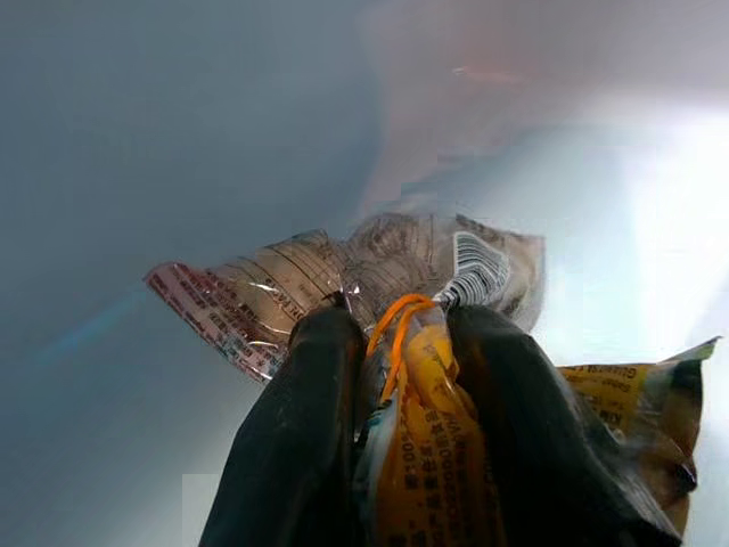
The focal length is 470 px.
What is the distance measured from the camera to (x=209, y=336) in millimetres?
96

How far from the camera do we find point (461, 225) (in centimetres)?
11.7

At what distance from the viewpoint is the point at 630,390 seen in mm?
81

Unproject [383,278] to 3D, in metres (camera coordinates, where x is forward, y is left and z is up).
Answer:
(0.102, -0.003, -0.001)

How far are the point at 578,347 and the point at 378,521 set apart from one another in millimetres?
103

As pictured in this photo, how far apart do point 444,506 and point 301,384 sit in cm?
2.5

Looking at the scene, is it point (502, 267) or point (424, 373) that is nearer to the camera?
point (424, 373)

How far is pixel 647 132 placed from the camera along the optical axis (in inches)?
8.17

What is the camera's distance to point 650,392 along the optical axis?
0.079 metres

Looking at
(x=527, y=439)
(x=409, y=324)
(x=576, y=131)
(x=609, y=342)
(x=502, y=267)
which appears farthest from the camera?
(x=576, y=131)

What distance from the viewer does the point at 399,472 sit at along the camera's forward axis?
0.213 feet

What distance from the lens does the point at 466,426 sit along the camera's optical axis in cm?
6.8

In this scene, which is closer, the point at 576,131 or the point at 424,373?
the point at 424,373

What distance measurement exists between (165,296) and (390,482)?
0.201ft

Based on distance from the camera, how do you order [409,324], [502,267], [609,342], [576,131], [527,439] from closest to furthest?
[527,439] → [409,324] → [502,267] → [609,342] → [576,131]

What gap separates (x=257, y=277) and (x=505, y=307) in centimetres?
5.7

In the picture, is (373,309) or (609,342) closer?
(373,309)

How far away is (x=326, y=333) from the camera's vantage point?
0.249 feet

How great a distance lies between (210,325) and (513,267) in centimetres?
7.3

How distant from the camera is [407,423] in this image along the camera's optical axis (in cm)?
7.0

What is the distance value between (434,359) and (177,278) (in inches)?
2.26

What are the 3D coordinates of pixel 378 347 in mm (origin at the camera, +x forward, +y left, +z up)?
(85, -2, -13)

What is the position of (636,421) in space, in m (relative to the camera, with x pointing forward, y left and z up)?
(0.076, -0.044, -0.024)
